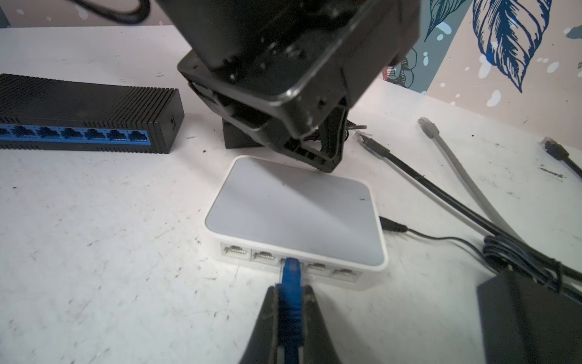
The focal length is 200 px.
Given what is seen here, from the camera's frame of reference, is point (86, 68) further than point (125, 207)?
Yes

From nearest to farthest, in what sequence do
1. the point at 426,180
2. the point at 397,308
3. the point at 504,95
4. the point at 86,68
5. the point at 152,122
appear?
the point at 397,308 < the point at 152,122 < the point at 426,180 < the point at 86,68 < the point at 504,95

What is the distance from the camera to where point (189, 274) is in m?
0.11

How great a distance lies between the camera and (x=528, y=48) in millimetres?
349

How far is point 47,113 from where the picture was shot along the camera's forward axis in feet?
0.48

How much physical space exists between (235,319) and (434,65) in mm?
542

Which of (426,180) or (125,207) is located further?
(426,180)

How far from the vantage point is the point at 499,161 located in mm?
261

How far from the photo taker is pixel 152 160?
167mm

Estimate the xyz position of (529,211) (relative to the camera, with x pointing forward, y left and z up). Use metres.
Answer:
(0.196, -0.230, -0.030)

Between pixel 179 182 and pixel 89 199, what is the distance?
53 millimetres

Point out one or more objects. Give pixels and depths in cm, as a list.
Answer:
- white switch (292, 208): 11.3 cm
- blue plug (291, 274): 9.3 cm
- black switch (85, 107): 16.0 cm

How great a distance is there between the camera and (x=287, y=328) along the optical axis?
82 mm

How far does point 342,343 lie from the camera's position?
99 mm

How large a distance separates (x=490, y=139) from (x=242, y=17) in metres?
0.40

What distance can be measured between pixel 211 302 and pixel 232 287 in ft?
0.04

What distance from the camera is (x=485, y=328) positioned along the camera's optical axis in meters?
0.11

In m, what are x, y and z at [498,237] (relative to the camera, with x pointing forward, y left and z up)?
(0.143, -0.146, -0.039)
